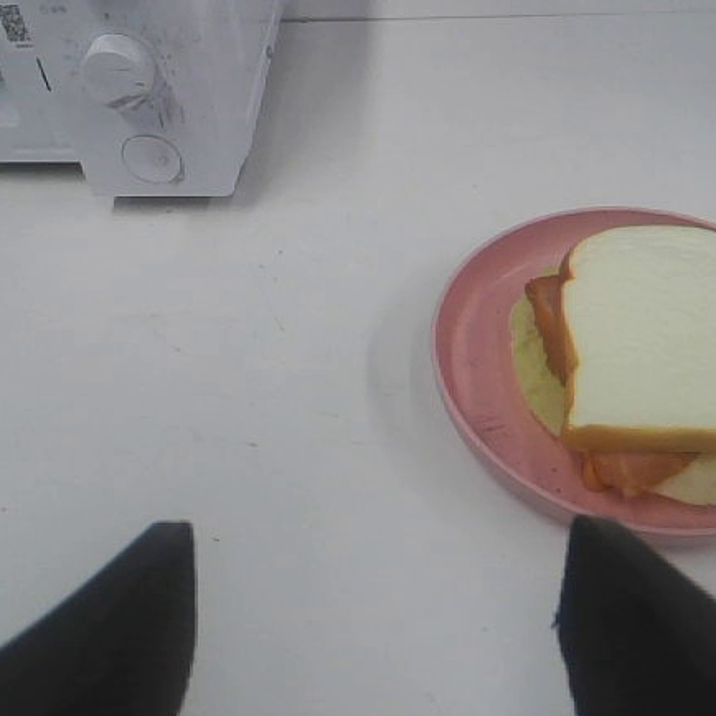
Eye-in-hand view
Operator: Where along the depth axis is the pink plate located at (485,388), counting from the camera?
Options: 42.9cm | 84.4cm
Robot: 42.9cm
